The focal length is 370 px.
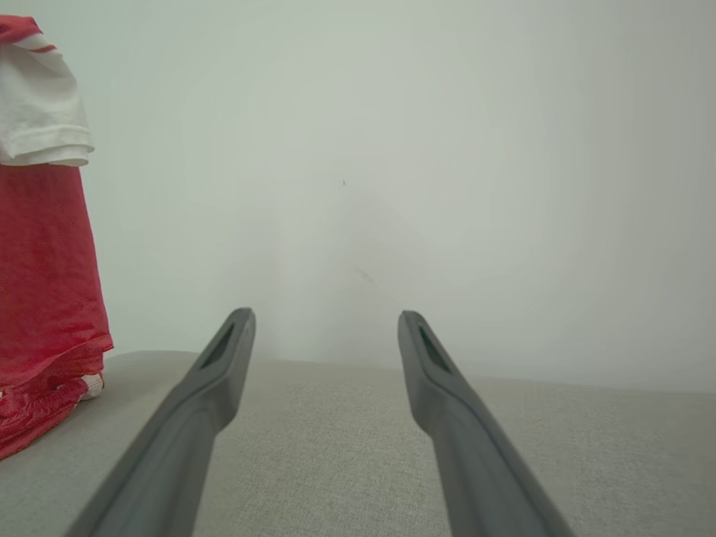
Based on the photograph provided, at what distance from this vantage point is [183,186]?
72.9cm

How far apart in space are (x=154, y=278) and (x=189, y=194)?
0.23 metres

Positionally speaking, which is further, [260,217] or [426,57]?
[260,217]

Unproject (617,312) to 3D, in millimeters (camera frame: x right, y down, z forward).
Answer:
(374, 63, 544)

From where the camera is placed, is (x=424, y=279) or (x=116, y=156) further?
(x=116, y=156)

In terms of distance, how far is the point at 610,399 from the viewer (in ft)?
1.19

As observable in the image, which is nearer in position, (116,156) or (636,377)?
(636,377)

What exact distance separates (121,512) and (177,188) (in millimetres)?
787

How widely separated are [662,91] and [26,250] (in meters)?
0.76

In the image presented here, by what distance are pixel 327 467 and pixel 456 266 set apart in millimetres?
399

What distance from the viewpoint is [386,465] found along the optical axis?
0.28 metres

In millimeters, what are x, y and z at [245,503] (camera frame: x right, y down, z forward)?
(-85, 177, 255)

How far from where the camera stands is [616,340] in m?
0.55

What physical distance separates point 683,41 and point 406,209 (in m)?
0.39

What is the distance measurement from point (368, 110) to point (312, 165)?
0.411ft

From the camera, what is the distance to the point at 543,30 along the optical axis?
507 millimetres

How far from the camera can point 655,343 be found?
0.54m

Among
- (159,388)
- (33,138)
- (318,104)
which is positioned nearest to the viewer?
(33,138)

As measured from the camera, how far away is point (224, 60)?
64.7 centimetres

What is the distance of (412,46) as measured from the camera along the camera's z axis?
0.56 metres

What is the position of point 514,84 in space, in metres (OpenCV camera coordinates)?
(0.211, -0.250, 0.529)

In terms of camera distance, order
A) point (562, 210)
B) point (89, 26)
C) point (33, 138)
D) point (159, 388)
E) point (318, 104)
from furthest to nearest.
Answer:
point (89, 26) > point (318, 104) > point (562, 210) > point (159, 388) > point (33, 138)

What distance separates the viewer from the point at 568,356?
57.6cm
